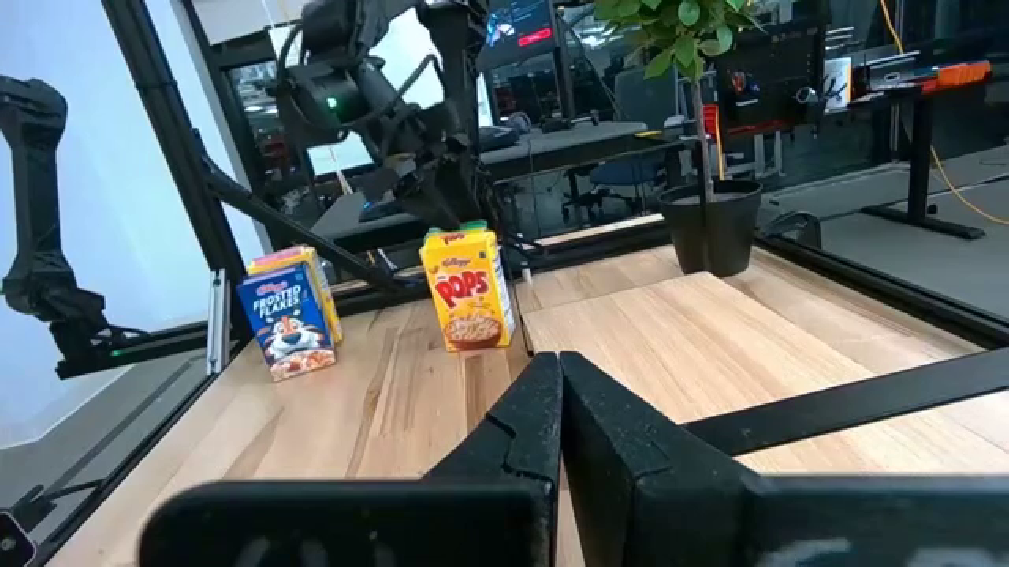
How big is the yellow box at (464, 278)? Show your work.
Real size ≈ 12.7 cm
Edges: (454, 232), (480, 347)
Apparent size = √((480 - 454)² + (347 - 232)²) = 118 px
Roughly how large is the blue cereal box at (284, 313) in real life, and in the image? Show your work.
Real size ≈ 12.2 cm
Edges: (271, 272), (303, 372)
Apparent size = √((303 - 271)² + (372 - 272)²) = 105 px
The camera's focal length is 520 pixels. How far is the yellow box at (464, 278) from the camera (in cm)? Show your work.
Depth = focal length × real size / apparent size = 520 × 12.7 / 118 = 56.0 cm
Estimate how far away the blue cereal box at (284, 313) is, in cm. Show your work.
Depth = focal length × real size / apparent size = 520 × 12.2 / 105 = 60.4 cm
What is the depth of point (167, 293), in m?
3.136
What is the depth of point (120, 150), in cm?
289.9
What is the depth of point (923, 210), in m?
3.284
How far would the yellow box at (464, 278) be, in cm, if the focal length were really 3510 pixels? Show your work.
Depth = focal length × real size / apparent size = 3510 × 12.7 / 118 = 377.8 cm
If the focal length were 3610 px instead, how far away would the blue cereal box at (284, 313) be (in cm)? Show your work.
Depth = focal length × real size / apparent size = 3610 × 12.2 / 105 = 419.4 cm
